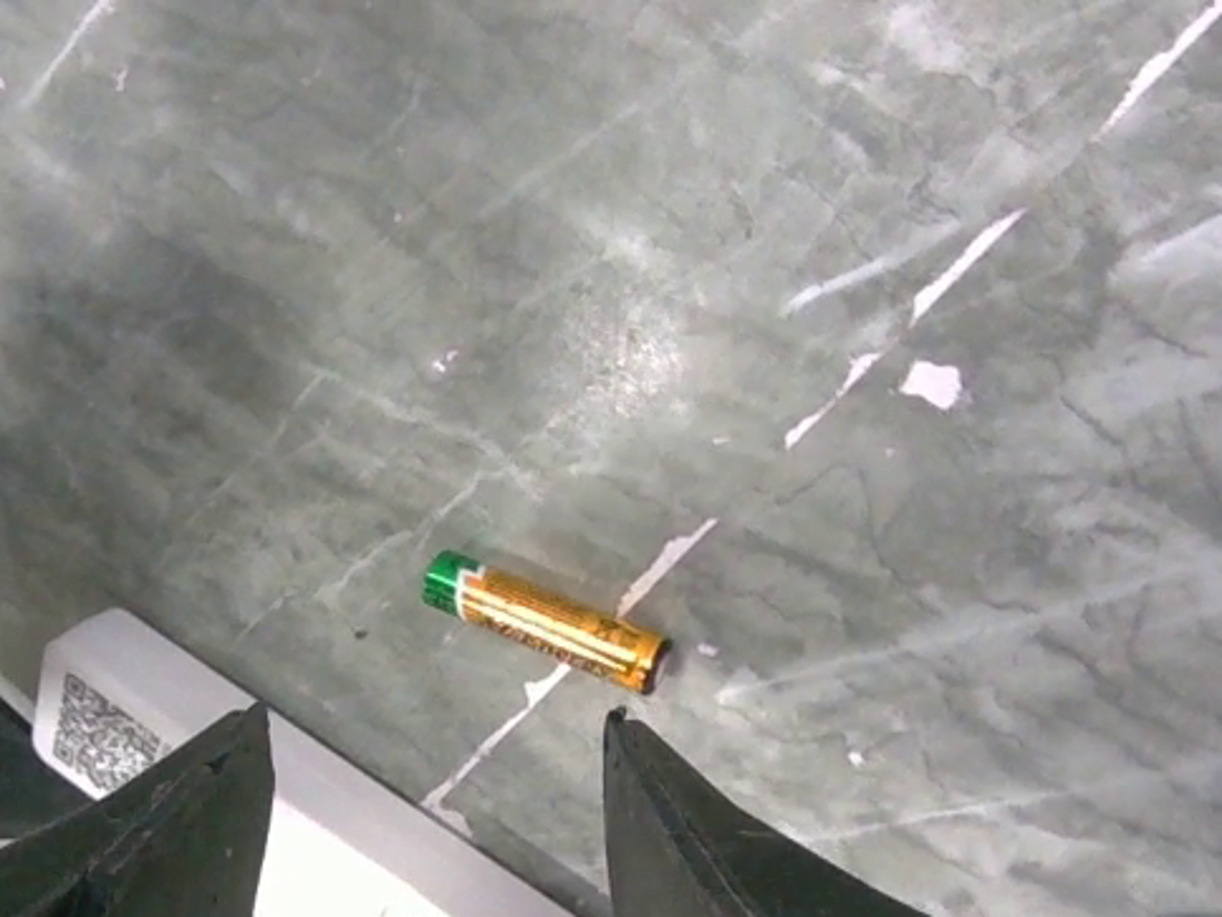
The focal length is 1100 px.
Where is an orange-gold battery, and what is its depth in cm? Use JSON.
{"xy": [614, 650], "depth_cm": 18.2}
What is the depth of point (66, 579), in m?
0.245
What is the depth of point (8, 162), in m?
0.206
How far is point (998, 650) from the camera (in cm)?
15.8
